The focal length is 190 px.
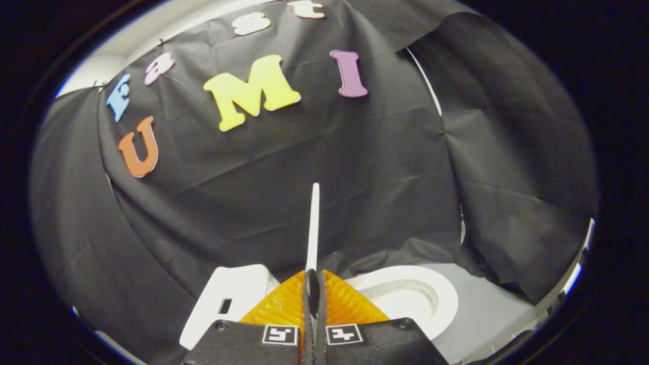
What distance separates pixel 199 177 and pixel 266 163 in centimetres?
34.9

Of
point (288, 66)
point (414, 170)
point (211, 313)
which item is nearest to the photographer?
point (211, 313)

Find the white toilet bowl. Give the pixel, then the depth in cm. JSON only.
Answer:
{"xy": [413, 293], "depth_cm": 44.2}

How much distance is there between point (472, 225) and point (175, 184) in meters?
1.640

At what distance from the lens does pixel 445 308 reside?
1.024 ft

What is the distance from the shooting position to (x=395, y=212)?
1.047 metres

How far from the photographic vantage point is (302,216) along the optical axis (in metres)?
0.968

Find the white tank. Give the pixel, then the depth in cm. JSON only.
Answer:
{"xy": [227, 302], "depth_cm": 33.1}

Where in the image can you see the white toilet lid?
(314, 224)

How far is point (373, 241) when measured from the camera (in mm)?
1101

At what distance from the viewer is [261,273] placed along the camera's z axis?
45.1cm

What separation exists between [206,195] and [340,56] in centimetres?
101.5

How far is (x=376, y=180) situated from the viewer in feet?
3.257

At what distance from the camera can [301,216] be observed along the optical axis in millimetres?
965

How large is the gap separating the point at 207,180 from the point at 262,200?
301 millimetres

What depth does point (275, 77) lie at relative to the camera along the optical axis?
0.711m

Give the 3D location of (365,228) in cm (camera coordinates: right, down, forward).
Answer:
(24.6, 30.9, 108.0)

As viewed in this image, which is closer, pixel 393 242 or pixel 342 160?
pixel 342 160

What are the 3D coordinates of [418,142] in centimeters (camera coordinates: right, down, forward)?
(48.7, -24.9, 89.4)

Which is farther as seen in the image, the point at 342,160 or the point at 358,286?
the point at 342,160
